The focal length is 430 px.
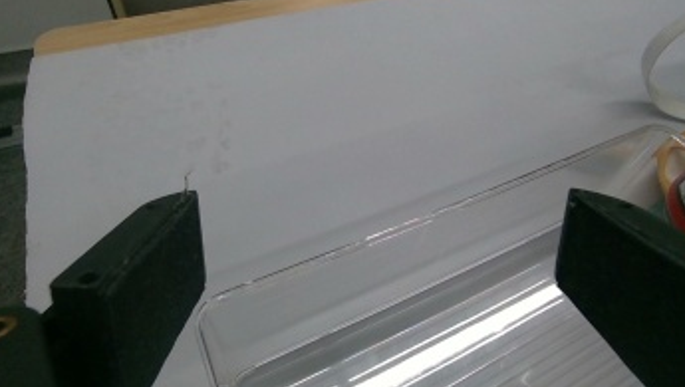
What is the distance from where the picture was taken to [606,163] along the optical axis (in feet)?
1.065

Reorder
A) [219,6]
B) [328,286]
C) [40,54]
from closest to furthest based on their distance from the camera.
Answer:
[328,286], [40,54], [219,6]

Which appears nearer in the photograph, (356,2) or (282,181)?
(282,181)

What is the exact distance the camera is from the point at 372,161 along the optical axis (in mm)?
309

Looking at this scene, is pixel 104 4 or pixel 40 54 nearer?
pixel 40 54

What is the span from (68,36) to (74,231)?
254 millimetres

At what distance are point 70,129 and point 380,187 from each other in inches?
8.99

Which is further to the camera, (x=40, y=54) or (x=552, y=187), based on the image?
(x=40, y=54)

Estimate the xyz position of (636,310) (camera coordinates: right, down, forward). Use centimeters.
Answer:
(5.1, 2.0, 7.6)

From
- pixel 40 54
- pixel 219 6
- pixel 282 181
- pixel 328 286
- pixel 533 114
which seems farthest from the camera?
pixel 219 6

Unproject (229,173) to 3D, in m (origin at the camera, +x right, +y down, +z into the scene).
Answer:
(-0.077, -0.014, 0.292)

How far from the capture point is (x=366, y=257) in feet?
0.845

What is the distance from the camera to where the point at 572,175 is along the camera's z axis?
1.030 feet

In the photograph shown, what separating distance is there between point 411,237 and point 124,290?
218 millimetres

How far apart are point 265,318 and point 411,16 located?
1.146 ft

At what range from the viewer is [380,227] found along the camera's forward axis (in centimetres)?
27.3

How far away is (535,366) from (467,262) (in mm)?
64

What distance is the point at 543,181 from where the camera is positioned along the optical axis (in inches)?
12.12

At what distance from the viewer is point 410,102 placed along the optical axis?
355mm

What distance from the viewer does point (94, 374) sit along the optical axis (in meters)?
0.064

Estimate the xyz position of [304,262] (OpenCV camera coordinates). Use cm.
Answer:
(-2.2, 4.0, 24.8)

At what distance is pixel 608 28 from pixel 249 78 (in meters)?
0.384

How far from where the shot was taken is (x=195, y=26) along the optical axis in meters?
0.416
